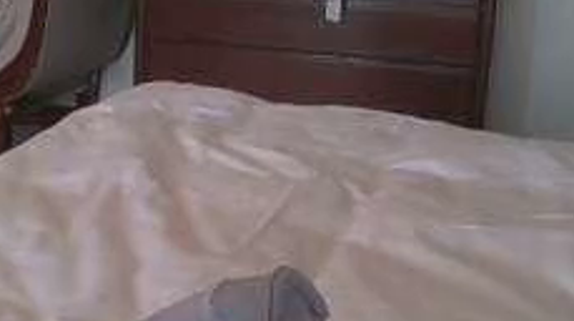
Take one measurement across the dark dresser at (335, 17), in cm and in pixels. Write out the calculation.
True size ≈ 114.0 cm
Edge pixels: (141, 0), (494, 31)
Apparent size = √((494 − 141)² + (31 − 0)²) = 354 px
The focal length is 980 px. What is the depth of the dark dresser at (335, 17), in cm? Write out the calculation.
Depth = focal length × true size / apparent size = 980 × 114.0 / 354 = 315.6 cm
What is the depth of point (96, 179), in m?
1.233
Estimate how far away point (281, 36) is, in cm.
316.5
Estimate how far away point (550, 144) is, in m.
1.537
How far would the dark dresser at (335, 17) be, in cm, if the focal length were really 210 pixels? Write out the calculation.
Depth = focal length × true size / apparent size = 210 × 114.0 / 354 = 67.6 cm
